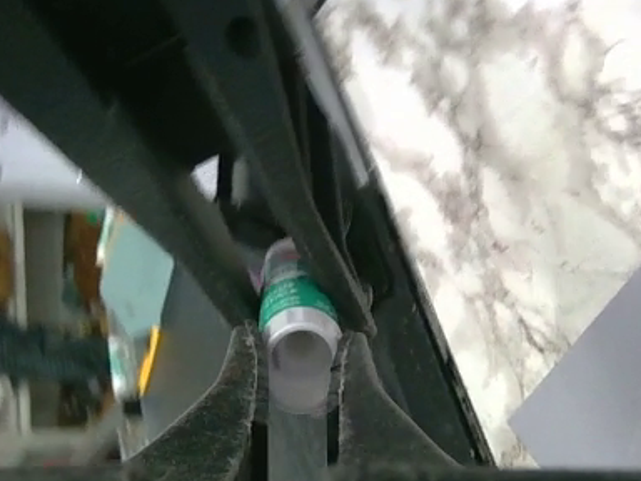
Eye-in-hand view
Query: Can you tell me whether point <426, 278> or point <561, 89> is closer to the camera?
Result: point <561, 89>
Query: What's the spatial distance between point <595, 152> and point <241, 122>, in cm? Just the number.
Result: 34.2
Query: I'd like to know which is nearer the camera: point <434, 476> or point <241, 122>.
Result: point <434, 476>
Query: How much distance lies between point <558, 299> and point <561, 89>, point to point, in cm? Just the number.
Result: 14.8
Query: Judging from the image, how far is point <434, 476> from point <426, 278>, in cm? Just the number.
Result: 50.4
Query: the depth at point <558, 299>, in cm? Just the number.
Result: 43.2
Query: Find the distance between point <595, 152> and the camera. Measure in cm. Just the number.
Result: 42.8
